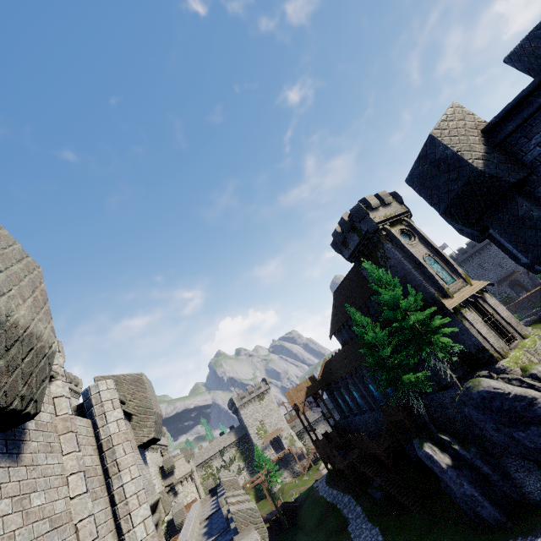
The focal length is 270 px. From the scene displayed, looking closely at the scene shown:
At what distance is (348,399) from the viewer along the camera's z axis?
139ft

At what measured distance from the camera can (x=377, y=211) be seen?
3122cm

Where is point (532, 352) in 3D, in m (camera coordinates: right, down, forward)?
(23.32, 7.32, 24.03)

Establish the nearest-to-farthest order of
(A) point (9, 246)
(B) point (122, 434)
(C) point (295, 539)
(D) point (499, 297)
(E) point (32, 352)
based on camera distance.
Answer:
1. (E) point (32, 352)
2. (A) point (9, 246)
3. (B) point (122, 434)
4. (C) point (295, 539)
5. (D) point (499, 297)

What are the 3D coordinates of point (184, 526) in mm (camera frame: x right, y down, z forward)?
(-7523, 22422, 23719)

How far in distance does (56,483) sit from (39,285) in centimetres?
221

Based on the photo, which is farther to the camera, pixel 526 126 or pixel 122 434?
pixel 122 434

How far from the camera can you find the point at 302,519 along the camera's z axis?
39.2 meters

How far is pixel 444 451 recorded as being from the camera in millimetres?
23422

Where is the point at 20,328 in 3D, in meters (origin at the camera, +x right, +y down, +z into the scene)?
(-2.23, 0.52, 2.41)

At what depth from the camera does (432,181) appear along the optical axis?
19.7 feet

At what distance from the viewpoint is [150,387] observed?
844 cm

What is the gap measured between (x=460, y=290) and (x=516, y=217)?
26536 mm

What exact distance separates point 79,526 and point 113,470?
2.88m

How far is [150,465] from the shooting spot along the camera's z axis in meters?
36.5

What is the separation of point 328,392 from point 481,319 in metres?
28.4

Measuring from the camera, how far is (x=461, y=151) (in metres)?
5.26

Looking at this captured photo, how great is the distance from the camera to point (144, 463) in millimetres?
7293

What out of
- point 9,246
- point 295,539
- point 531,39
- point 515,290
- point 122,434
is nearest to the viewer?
point 9,246

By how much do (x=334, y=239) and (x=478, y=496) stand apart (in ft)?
89.9

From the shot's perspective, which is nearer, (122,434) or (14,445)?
(14,445)

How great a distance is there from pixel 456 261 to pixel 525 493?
63607mm

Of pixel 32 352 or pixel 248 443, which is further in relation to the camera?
pixel 248 443
